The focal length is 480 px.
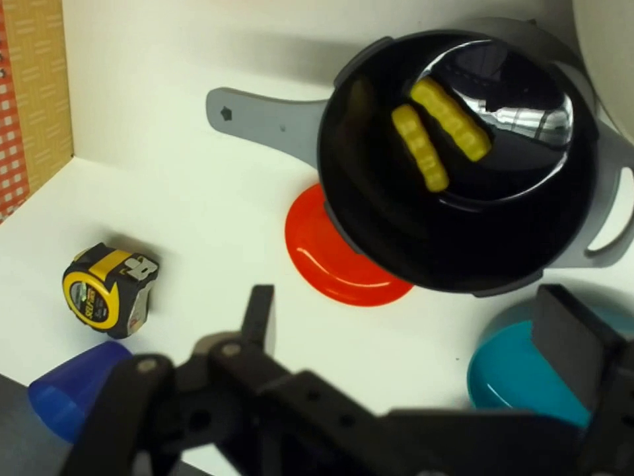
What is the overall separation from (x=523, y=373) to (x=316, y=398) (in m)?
0.27

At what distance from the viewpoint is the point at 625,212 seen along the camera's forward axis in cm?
25.4

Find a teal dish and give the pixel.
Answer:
(518,370)

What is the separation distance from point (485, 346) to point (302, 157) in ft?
0.58

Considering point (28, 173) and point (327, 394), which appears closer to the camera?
point (327, 394)

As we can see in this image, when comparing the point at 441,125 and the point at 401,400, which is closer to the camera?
the point at 441,125

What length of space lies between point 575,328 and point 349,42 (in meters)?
0.20

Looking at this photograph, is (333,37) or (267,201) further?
(267,201)

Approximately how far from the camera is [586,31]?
0.666ft

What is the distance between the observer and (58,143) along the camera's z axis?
376 mm

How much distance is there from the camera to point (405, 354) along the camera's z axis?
13.99 inches

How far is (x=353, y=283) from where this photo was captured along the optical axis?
333 mm

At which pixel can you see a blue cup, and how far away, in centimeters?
(79,390), 44.0 centimeters

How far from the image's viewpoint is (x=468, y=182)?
10.78 inches

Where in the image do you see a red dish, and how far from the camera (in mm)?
[340, 265], 331 mm

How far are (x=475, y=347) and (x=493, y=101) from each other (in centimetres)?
16.5

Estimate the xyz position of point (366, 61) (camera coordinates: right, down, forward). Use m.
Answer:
(0.020, -0.071, 0.195)

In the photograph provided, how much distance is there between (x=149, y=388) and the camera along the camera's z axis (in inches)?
3.93

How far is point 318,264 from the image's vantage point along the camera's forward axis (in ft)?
1.10

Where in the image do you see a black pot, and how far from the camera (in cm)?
(412, 232), 25.9 cm

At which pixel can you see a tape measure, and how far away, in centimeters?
[109,290], 38.9 centimeters

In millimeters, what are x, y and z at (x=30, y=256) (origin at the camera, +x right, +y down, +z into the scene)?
(-296, 19, 495)
